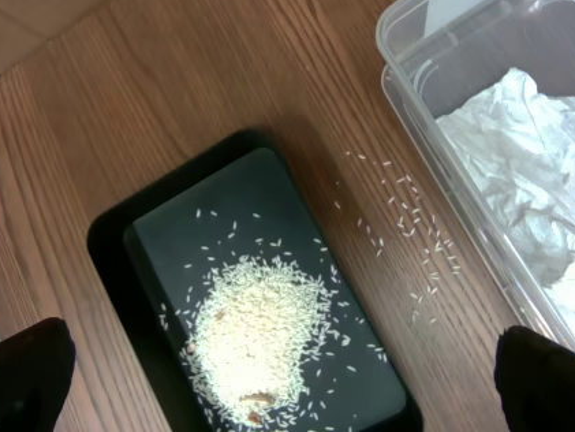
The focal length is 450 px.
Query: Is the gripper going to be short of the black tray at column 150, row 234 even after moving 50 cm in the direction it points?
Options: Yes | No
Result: No
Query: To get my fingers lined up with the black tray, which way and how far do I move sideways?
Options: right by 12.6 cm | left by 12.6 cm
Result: left by 12.6 cm
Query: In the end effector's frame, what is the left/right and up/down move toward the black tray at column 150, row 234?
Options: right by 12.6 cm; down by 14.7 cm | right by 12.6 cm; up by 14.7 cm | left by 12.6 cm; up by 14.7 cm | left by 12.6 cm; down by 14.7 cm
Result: left by 12.6 cm; down by 14.7 cm
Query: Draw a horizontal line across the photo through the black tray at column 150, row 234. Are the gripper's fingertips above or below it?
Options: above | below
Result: below
